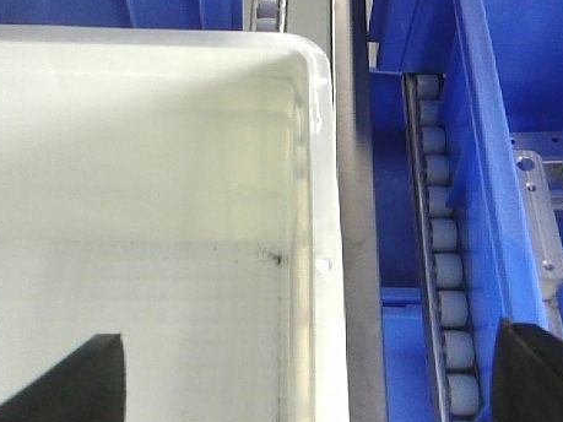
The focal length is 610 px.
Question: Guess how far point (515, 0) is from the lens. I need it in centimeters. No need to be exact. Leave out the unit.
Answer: 51

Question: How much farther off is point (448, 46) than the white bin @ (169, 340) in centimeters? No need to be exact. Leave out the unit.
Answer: 13

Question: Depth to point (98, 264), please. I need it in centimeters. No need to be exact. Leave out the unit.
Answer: 51

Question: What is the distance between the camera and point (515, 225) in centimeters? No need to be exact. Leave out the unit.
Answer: 35

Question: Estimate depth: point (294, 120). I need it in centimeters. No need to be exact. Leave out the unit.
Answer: 36

